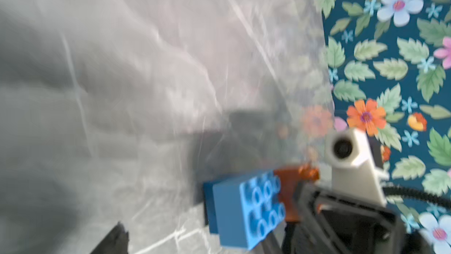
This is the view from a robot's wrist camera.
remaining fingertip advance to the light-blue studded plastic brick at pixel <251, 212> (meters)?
0.039 m
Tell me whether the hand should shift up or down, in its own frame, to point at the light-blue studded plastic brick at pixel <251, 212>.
down
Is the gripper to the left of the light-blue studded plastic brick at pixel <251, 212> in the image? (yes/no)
yes
